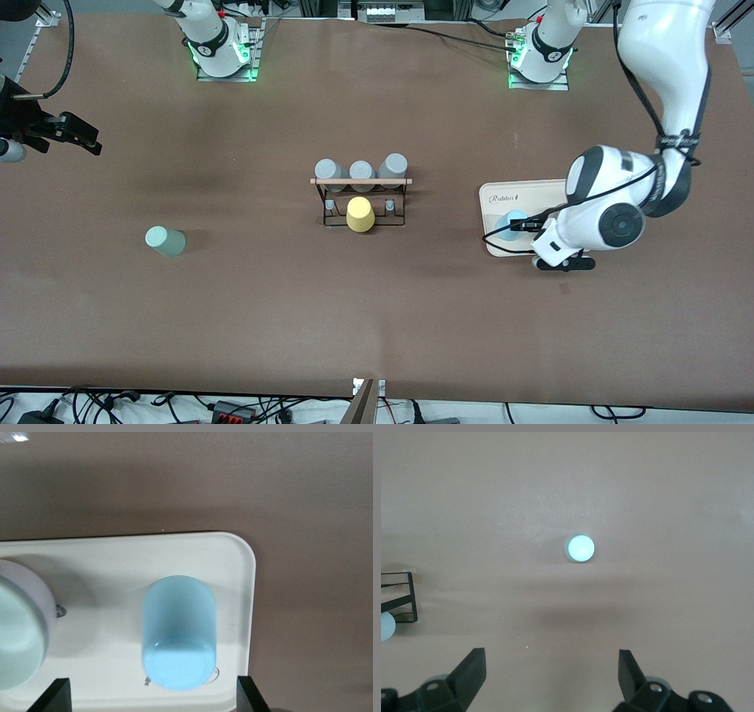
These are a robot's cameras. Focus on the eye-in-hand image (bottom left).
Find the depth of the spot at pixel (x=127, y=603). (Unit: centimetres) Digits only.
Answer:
28.5
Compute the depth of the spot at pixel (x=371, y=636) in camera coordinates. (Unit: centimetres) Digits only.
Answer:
31.6
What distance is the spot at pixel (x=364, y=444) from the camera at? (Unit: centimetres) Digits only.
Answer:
23.9
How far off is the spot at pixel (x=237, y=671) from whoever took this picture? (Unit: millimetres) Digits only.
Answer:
325
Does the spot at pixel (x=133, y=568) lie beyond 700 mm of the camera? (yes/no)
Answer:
no
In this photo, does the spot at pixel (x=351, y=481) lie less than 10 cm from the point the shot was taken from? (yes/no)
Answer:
no
